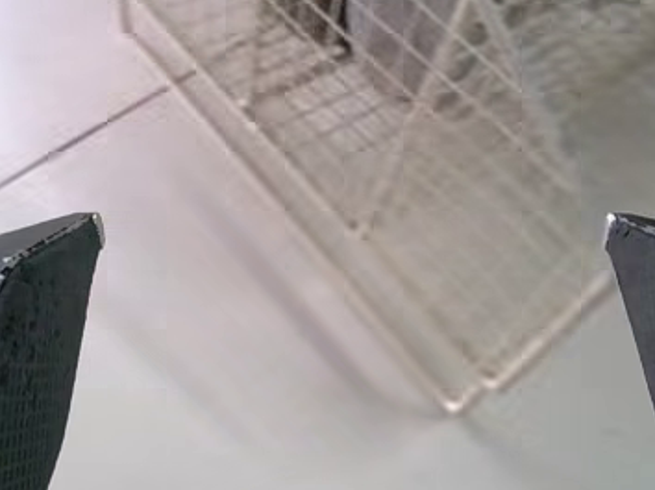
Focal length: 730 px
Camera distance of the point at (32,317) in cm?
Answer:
approximately 7.6 centimetres
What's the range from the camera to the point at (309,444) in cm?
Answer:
approximately 22.9 centimetres
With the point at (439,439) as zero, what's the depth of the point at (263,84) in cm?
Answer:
approximately 5.6 centimetres
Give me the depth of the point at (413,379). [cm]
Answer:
approximately 24.5 centimetres
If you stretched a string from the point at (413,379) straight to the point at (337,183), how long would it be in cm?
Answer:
approximately 7.9 centimetres
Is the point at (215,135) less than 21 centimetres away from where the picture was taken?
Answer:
no
